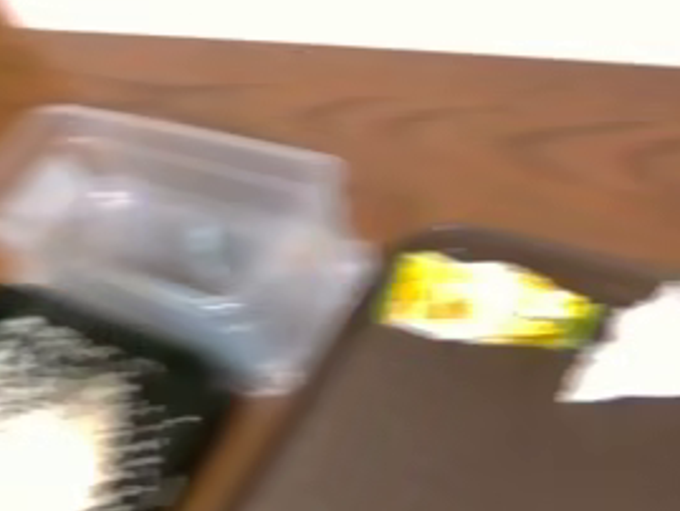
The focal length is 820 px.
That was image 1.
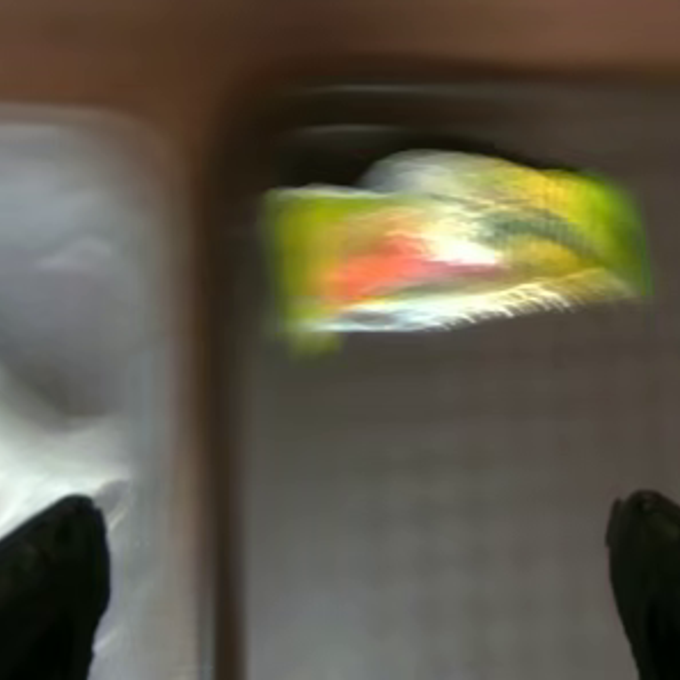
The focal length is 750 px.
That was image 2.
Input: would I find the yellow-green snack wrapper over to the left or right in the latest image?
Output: right
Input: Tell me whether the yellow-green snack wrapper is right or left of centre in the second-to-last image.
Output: right
